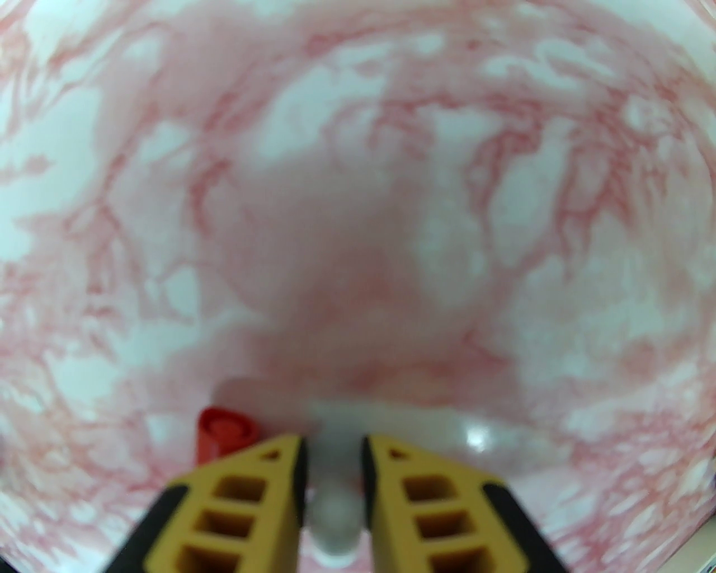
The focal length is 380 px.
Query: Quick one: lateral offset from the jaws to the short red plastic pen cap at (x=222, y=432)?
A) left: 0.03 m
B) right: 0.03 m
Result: A
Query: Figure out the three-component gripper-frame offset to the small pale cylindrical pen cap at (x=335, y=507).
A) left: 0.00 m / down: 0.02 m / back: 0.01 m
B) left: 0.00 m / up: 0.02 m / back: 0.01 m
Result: A
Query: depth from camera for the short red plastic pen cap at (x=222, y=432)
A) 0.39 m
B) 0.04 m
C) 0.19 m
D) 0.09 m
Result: D
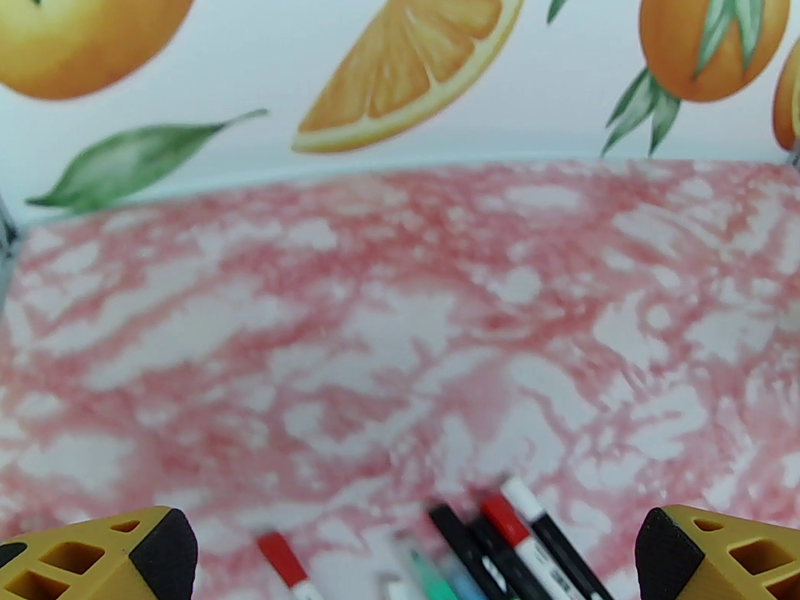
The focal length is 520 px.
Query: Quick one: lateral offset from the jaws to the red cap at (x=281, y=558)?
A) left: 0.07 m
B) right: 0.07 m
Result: A
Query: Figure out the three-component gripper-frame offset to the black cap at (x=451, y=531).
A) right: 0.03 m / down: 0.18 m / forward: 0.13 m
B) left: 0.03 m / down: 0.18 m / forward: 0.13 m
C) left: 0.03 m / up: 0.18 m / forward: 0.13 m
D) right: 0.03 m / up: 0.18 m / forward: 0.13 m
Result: A
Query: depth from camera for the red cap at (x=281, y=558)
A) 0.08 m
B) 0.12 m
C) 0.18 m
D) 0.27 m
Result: D
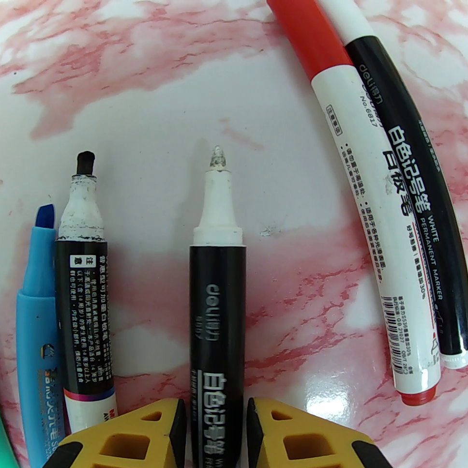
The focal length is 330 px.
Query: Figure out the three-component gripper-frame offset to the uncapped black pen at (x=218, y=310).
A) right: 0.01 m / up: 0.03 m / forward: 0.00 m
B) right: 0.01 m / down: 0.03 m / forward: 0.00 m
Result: A
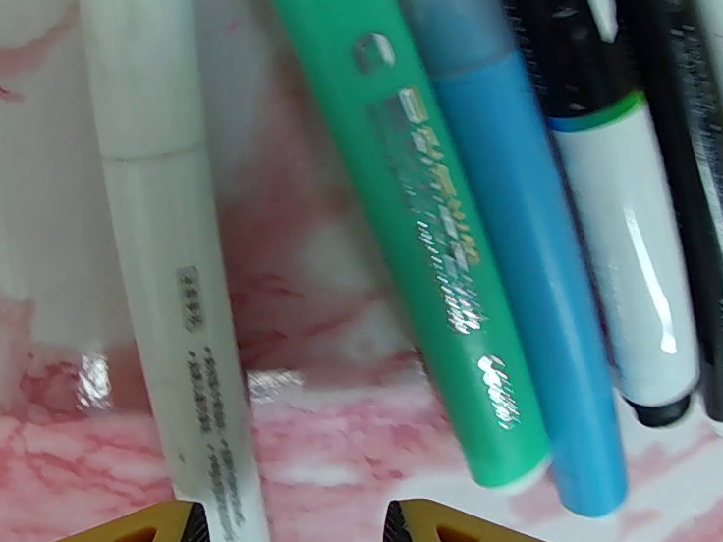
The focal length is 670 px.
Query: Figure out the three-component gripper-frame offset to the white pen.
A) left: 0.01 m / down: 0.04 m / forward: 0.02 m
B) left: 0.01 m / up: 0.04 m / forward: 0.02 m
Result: B
